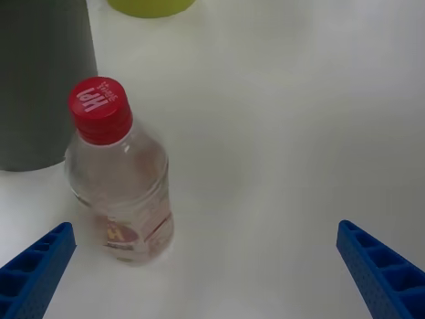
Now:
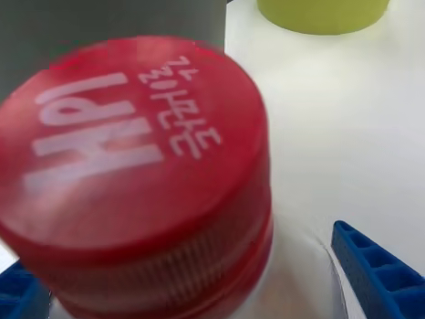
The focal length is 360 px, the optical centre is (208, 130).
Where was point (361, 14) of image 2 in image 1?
[180, 0]
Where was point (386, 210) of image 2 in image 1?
[209, 125]
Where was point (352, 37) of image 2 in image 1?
[178, 17]
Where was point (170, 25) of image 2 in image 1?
[64, 45]
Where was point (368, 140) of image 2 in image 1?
[195, 86]
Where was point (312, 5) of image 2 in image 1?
out of view
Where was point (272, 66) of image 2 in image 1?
[126, 46]
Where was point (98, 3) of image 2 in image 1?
[28, 44]
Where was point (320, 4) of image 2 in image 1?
out of view
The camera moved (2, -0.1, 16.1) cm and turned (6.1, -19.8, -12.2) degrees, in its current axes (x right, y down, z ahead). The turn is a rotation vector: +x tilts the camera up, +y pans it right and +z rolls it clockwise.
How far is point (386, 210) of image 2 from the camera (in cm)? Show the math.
In image 1: (209, 125)
Lens distortion: small
Without the rotation = (209, 125) rotated by (-6.1, 19.8, 12.2) degrees = (335, 179)
Parallax in x = 335 − 386 = -51 px
Pixels from centre = 335 − 208 = 127 px
Depth = (focal length × move right − pixels from centre × move ahead) / parallax = (360 × 2 − 127 × 16.1) / (-51) = (720 − 2044.7) / (-51) = -1324.7 / (-51) = 26.0 cm
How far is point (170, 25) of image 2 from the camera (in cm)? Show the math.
In image 1: (64, 45)
Lens distortion: small
Without the rotation = (64, 45) rotated by (-6.1, 19.8, 12.2) degrees = (211, 75)
Parallax in y = 75 − 25 = 50 px
Pixels from centre = 75 − 130 = -55 px
Depth = (focal length × move down − pixels from centre × move ahead) / parallax = (360 × (-0.1) − (-55) × 16.1) / 50 = (-36 − (-885.5)) / 50 = 849.5 / 50 = 17.0 cm
